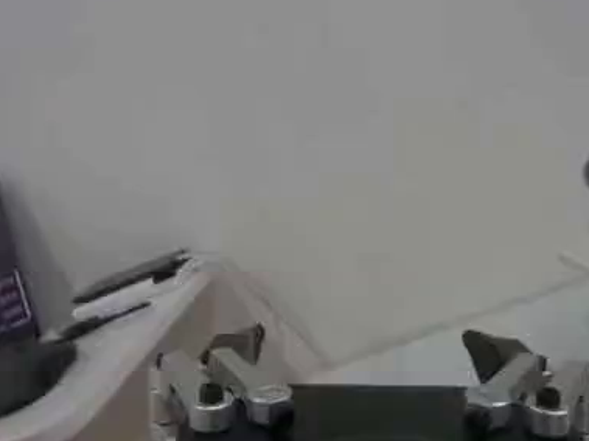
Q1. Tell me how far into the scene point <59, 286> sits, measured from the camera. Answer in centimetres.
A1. 81.0cm.

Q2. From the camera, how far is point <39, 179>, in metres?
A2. 0.765m.

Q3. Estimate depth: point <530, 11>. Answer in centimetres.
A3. 57.1cm.

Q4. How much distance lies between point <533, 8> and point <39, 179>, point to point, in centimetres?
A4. 69.8cm.

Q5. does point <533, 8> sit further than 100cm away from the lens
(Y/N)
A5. N.

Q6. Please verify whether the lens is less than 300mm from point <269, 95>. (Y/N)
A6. N.

